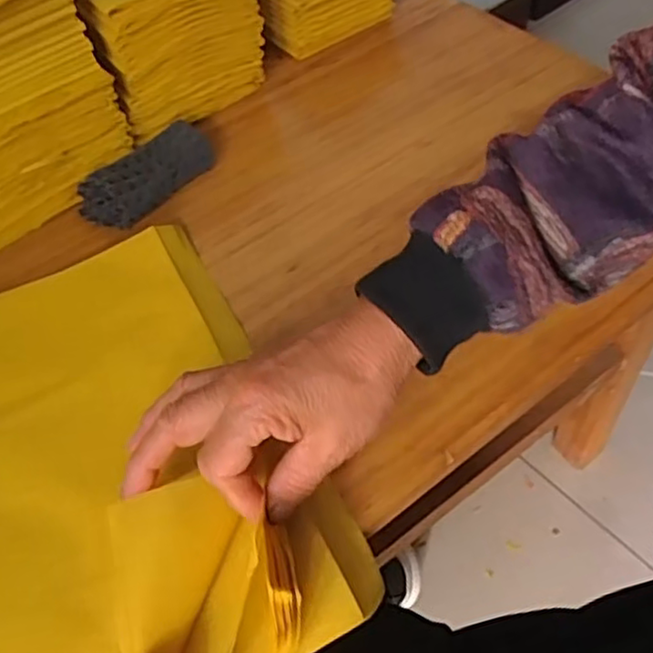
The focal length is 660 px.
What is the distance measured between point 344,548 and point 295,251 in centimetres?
21.0

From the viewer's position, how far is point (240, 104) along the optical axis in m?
0.580

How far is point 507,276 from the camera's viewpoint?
1.024 feet

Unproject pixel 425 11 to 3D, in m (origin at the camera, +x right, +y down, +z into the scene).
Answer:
(0.102, -0.323, 0.643)

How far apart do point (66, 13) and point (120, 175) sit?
0.397 feet

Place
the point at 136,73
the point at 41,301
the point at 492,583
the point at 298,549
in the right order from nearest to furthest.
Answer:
1. the point at 298,549
2. the point at 41,301
3. the point at 136,73
4. the point at 492,583

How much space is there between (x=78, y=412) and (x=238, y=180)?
0.222 metres

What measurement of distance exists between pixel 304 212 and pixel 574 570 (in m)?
0.549

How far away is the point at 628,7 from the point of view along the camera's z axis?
1.598 m

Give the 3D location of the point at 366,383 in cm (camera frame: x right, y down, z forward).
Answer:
(1.9, 2.6, 31.6)

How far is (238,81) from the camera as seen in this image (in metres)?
0.570

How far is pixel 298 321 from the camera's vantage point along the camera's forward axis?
43.6 centimetres

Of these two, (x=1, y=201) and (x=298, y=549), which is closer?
(x=298, y=549)

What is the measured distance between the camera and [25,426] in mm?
398

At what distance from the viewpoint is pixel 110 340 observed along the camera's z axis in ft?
1.412

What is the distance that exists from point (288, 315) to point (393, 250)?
0.092m

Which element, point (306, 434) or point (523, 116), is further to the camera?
point (523, 116)

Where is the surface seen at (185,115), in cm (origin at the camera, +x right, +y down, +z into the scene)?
(-12.4, -18.5, 55.8)

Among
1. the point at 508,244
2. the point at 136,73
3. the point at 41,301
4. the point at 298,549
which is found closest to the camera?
the point at 508,244

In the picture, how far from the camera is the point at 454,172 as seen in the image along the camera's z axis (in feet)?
1.656

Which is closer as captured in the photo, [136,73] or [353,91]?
[136,73]

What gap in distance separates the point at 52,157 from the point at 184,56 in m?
0.134

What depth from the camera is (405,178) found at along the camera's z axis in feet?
1.661
